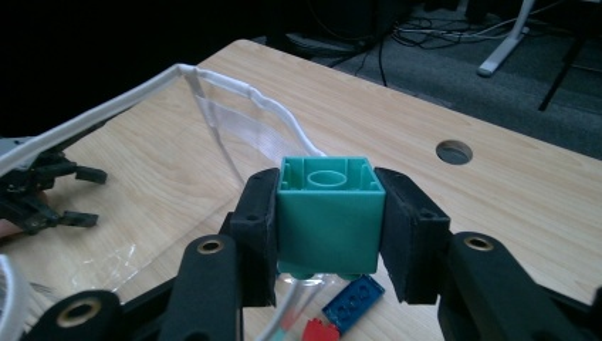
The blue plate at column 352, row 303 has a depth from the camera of 12.6 in.
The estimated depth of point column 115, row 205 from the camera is 17.8 in.
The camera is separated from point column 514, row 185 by 15.6 in.
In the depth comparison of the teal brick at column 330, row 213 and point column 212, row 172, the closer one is the teal brick at column 330, row 213.
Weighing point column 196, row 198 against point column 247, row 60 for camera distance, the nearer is point column 196, row 198.
